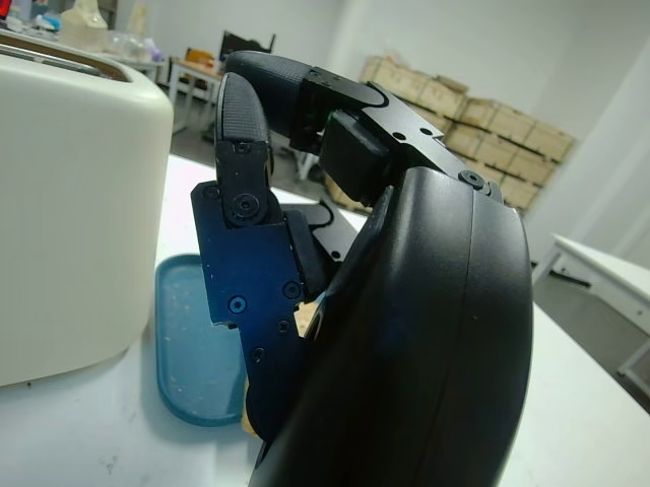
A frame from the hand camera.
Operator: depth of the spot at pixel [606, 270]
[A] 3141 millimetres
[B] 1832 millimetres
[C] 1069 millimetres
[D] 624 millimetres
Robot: C
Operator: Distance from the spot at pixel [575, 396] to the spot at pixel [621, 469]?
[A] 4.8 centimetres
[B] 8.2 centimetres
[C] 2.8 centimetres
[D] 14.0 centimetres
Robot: B
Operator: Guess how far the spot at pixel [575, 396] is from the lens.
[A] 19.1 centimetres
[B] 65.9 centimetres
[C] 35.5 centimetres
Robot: C
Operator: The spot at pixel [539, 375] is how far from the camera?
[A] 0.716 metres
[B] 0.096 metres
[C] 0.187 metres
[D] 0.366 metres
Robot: D
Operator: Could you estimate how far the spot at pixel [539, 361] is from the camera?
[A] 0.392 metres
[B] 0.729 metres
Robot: A
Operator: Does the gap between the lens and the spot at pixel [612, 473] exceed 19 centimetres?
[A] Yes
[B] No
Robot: A
